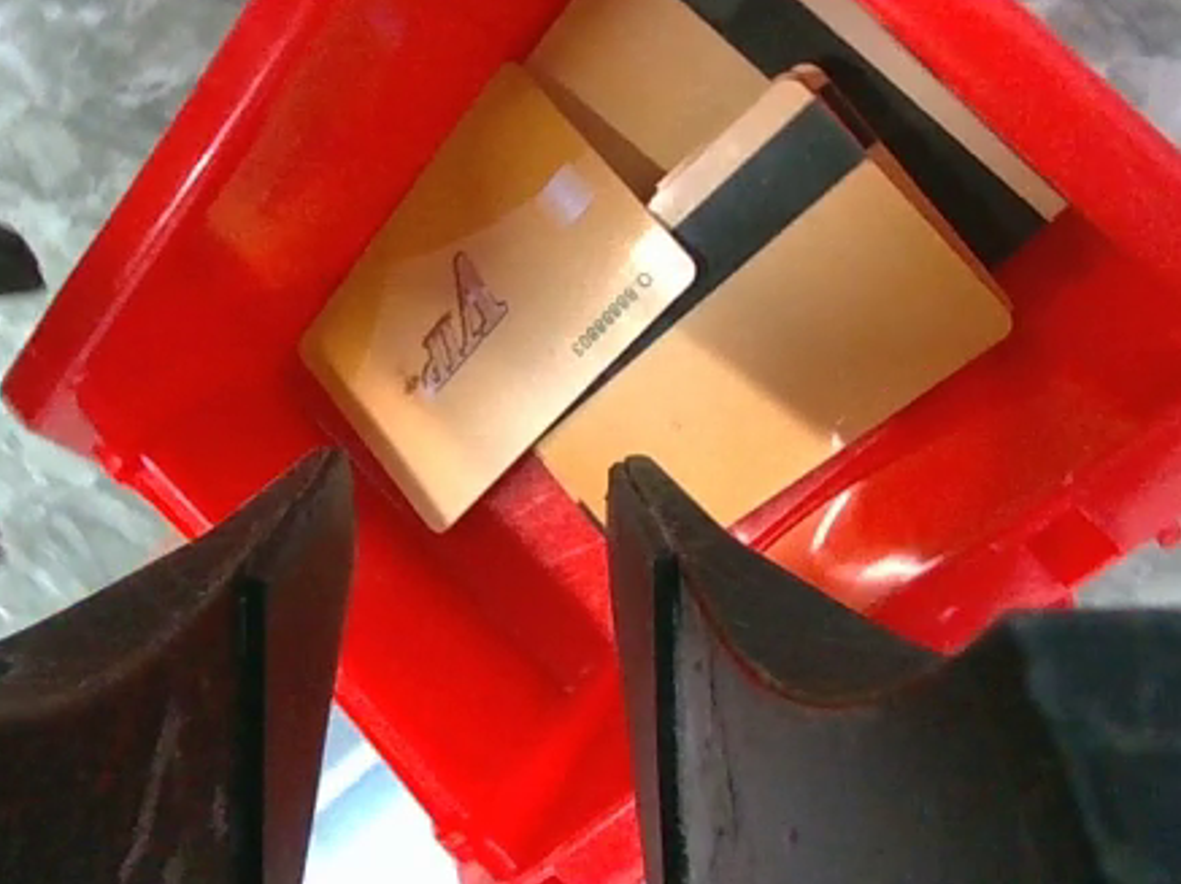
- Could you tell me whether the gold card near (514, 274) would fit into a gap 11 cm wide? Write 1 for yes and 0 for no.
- 1
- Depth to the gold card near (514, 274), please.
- 20.3 cm
